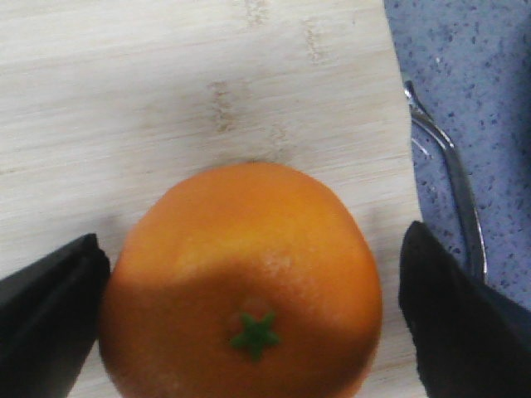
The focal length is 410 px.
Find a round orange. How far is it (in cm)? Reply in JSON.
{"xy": [247, 245], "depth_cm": 8.8}
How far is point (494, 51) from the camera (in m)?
0.181
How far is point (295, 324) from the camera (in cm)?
8.8
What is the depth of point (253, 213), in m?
0.092
